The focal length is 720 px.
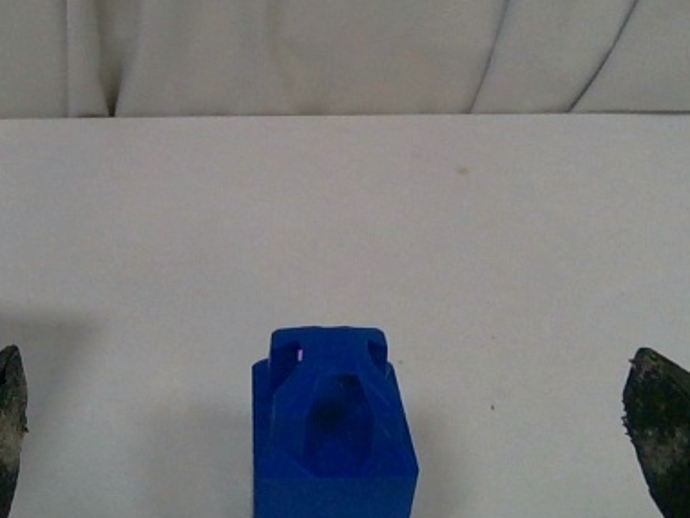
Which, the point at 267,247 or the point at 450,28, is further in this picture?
the point at 450,28

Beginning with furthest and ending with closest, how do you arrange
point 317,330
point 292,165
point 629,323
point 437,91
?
point 437,91 → point 292,165 → point 629,323 → point 317,330

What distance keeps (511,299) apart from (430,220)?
8.1 centimetres

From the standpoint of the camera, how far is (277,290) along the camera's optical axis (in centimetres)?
38.7

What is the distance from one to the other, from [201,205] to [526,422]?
0.233 m

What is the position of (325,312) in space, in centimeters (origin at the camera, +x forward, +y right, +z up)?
(37.6, -1.1, -2.7)

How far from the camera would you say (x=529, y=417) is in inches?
12.96

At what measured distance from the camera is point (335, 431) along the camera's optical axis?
0.695 ft

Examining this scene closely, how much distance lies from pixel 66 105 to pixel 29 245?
0.173 m

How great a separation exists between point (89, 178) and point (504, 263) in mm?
270

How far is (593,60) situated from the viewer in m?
0.572

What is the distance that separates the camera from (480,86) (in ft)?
1.884

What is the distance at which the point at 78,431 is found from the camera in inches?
11.63

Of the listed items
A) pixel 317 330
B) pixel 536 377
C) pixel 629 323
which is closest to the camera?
pixel 317 330

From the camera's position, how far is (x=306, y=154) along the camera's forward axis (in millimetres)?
516

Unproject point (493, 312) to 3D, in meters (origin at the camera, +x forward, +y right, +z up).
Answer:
(0.390, 0.076, -0.027)

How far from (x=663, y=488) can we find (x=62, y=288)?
0.333 meters

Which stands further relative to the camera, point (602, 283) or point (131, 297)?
point (602, 283)

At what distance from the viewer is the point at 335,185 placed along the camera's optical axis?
0.482 meters

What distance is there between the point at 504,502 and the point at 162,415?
0.141 meters

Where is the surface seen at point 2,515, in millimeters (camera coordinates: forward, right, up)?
(89, -44, -33)

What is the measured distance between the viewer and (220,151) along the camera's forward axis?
1.682 feet
